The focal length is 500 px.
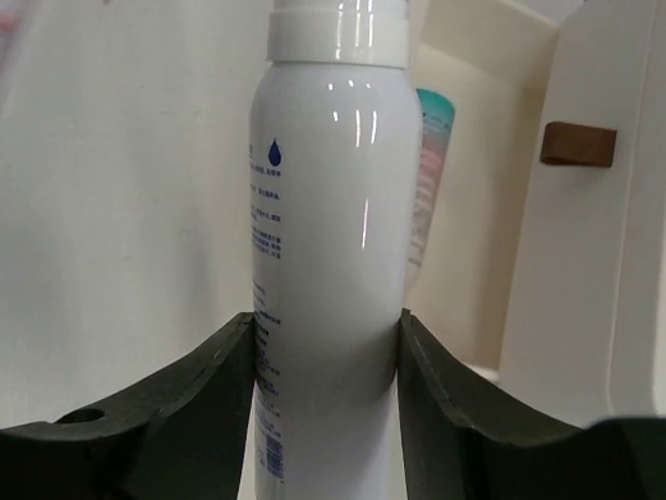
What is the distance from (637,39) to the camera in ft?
0.795

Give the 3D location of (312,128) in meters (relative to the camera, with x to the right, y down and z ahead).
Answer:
(-0.004, -0.026, 0.107)

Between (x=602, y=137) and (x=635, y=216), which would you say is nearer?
(x=635, y=216)

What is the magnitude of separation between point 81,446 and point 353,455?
0.094 meters

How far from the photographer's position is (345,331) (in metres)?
0.119

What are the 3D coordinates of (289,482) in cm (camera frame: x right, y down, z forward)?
(-1.2, 6.4, 13.6)

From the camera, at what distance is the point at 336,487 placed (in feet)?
0.437

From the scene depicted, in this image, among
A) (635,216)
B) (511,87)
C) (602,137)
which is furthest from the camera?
(511,87)

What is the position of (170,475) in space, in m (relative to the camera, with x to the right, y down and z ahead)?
(-0.024, 0.034, 0.075)

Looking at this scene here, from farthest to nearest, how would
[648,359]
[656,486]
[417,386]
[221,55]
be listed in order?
[221,55] → [648,359] → [417,386] → [656,486]

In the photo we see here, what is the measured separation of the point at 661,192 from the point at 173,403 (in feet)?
0.707

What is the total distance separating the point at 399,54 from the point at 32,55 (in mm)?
349

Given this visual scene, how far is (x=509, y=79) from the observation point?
376 millimetres

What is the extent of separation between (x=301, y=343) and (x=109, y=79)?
33.5 cm

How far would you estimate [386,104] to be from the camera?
11.0 cm

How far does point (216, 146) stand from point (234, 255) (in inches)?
3.40

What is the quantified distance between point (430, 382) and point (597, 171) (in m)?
0.194

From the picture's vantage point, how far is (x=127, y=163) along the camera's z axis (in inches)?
14.66

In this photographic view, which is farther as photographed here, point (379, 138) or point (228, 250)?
point (228, 250)

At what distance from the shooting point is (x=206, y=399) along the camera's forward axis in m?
0.093

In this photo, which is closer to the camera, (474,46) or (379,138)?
(379,138)

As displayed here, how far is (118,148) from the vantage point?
37.2 centimetres

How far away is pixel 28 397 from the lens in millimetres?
329
